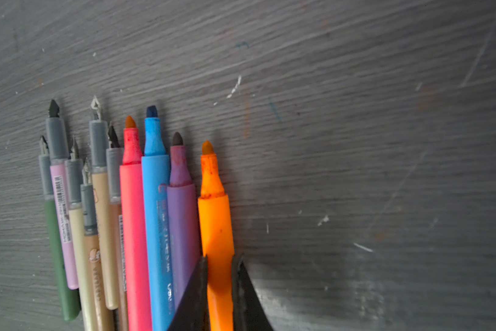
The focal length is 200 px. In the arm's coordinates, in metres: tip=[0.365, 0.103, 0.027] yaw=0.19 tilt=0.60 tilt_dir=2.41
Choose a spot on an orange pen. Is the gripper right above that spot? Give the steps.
Orange pen: at (212, 202)
Spot straight below the gripper: (220, 267)
Gap right in the image ≈ -0.004 m
Gap up in the image ≈ 0.027 m
Image right, in the arm's axes = (cos(yaw), sin(yaw)) = (cos(0.19), sin(0.19)) = (0.982, 0.189)
Image up, in the arm's axes = (-sin(yaw), cos(yaw)) = (-0.189, 0.982)
Move = gap right × image right + gap up × image up = -0.004 × (0.982, 0.189) + 0.027 × (-0.189, 0.982) = (-0.009, 0.026) m
New position = tip + move = (0.365, 0.103) + (-0.009, 0.026) = (0.356, 0.129) m
Distance to move = √((-0.009)² + 0.026²) = 0.028 m
Lined up (within 0.02 m)? 0.028 ≥ 0.02, so no
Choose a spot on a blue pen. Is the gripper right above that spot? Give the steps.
Blue pen: at (155, 159)
Spot straight below the gripper: (220, 267)
Gap right in the image ≈ -0.036 m
Gap up in the image ≈ 0.047 m
Image right, in the arm's axes = (cos(yaw), sin(yaw)) = (cos(0.19), sin(0.19)) = (0.982, 0.189)
Image up, in the arm's axes = (-sin(yaw), cos(yaw)) = (-0.189, 0.982)
Move = gap right × image right + gap up × image up = -0.036 × (0.982, 0.189) + 0.047 × (-0.189, 0.982) = (-0.044, 0.039) m
New position = tip + move = (0.365, 0.103) + (-0.044, 0.039) = (0.321, 0.142) m
Distance to move = √((-0.044)² + 0.039²) = 0.059 m
Lined up (within 0.02 m)? 0.059 ≥ 0.02, so no
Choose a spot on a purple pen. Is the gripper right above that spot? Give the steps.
Purple pen: at (54, 122)
Spot straight below the gripper: (220, 267)
Gap right in the image ≈ -0.121 m
Gap up in the image ≈ 0.069 m
Image right, in the arm's axes = (cos(yaw), sin(yaw)) = (cos(0.19), sin(0.19)) = (0.982, 0.189)
Image up, in the arm's axes = (-sin(yaw), cos(yaw)) = (-0.189, 0.982)
Move = gap right × image right + gap up × image up = -0.121 × (0.982, 0.189) + 0.069 × (-0.189, 0.982) = (-0.132, 0.045) m
New position = tip + move = (0.365, 0.103) + (-0.132, 0.045) = (0.233, 0.148) m
Distance to move = √((-0.132)² + 0.045²) = 0.139 m
Lined up (within 0.02 m)? 0.139 ≥ 0.02, so no
